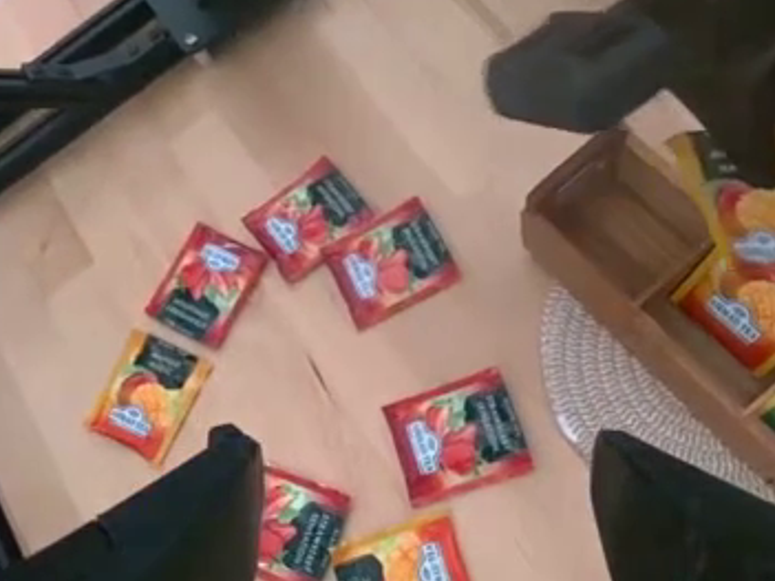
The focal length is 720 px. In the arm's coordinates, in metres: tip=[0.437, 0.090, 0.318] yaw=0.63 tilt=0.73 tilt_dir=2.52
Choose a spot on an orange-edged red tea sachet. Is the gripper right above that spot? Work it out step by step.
Orange-edged red tea sachet: at (400, 571)
Spot straight below the gripper: (541, 558)
Gap right in the picture ≈ -0.080 m
Gap up in the picture ≈ -0.006 m
Picture right, in the arm's axes = (cos(yaw), sin(yaw)) = (cos(0.63), sin(0.63)) = (0.808, 0.589)
Picture up, in the arm's axes = (-sin(yaw), cos(yaw)) = (-0.589, 0.808)
Move = gap right × picture right + gap up × picture up = -0.080 × (0.808, 0.589) + (-0.006) × (-0.589, 0.808) = (-0.061, -0.052) m
New position = tip + move = (0.437, 0.090) + (-0.061, -0.052) = (0.376, 0.038) m
Length of the move = √((-0.061)² + (-0.052)²) = 0.080 m
Lined up (within 0.02 m)? 0.080 ≥ 0.02, so no
